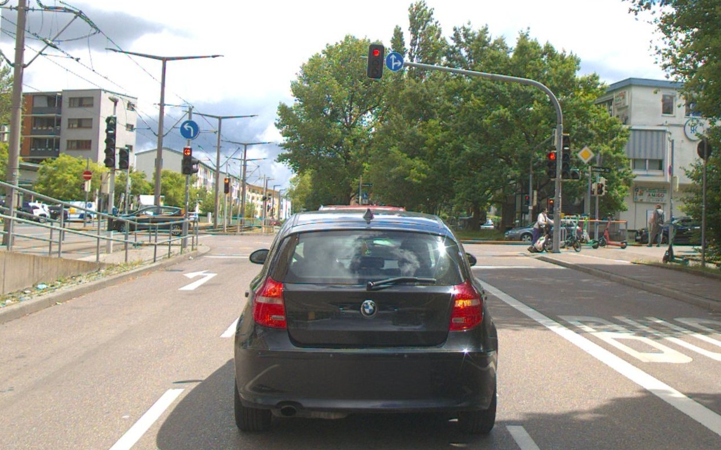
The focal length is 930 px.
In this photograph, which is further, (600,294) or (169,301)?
(600,294)

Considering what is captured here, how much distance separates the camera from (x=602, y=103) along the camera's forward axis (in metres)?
67.5

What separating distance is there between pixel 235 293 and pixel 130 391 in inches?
326

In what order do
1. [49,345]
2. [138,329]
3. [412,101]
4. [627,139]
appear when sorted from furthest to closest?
[412,101] → [627,139] → [138,329] → [49,345]

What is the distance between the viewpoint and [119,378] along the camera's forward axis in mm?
8015

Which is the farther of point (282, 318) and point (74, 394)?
point (74, 394)

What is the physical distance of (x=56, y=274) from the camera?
1508 centimetres

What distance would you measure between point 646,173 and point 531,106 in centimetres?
896

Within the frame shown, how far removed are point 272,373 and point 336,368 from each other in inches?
14.7

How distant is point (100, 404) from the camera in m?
6.98

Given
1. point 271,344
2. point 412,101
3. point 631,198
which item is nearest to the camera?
point 271,344

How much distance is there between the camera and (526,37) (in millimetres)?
71061

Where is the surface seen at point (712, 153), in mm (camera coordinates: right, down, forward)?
(8985, -1729, 23434)

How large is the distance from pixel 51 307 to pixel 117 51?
42.4 metres

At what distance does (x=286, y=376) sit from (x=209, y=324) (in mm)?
6131

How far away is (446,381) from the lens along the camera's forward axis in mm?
5484

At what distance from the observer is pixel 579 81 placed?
55.5m

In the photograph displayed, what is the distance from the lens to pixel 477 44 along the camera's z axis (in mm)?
68962

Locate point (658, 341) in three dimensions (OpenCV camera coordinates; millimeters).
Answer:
(3386, 1267, 10501)

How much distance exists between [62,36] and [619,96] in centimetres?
4456

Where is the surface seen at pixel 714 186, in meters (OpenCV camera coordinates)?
(8.64, -0.91, 22.42)

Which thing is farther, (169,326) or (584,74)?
(584,74)

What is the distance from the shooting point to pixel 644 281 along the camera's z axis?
58.9 ft
